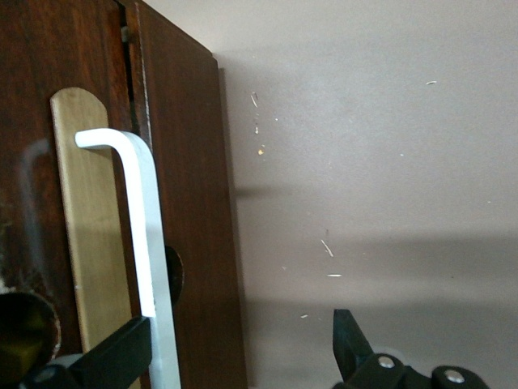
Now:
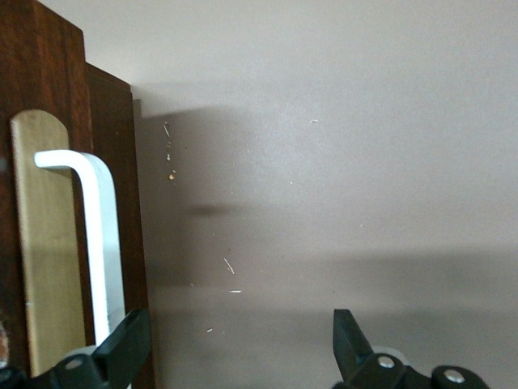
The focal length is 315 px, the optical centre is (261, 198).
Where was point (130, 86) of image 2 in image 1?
[212, 53]
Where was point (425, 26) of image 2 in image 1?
out of view
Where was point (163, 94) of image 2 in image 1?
[250, 61]
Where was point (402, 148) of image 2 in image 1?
out of view
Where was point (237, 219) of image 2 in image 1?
[337, 196]
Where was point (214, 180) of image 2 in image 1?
[309, 154]
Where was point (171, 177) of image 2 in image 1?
[260, 152]
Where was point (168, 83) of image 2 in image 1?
[256, 49]
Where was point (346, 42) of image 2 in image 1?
out of view
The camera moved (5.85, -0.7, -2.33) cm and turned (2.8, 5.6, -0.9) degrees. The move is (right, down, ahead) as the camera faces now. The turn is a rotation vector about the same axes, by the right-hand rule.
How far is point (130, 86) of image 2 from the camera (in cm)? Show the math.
Same point in image 1: (212, 53)
Lens distortion: small
Corrected for the turn = (212, 53) rotated by (-2.8, -5.6, 0.9) degrees = (183, 68)
Shift in x = 183 - 130 = 53 px
Pixels from centre = 183 - 261 = -78 px
Depth = (focal length * move right - pixels from centre * move ahead) / shift = (315 * 5.85 - (-78) * (-2.33)) / 53 = (1842.75 - 181.74) / 53 = 1661.01 / 53 = 31.3 cm
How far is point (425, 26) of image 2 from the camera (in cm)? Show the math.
Same point in image 1: out of view, so can't triangulate
Estimated depth ≈ 24.3 cm
